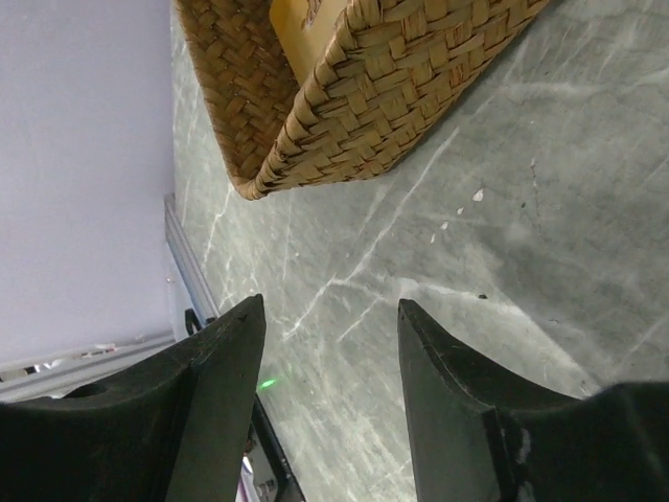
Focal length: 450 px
Comparing how far the point at <401, 226> and the point at <200, 273> are from the camera, the farther is the point at <200, 273>.
The estimated depth of the point at <47, 142> from the camera is 483 mm.
In this image, the depth of the point at <284, 334> is roughly 342 mm.
The distance between the lens and the point at <365, 425> is 258 mm.
The camera is separated from the point at <423, 254> by 185 mm.
The point at <593, 146> is at a depth of 117 mm.
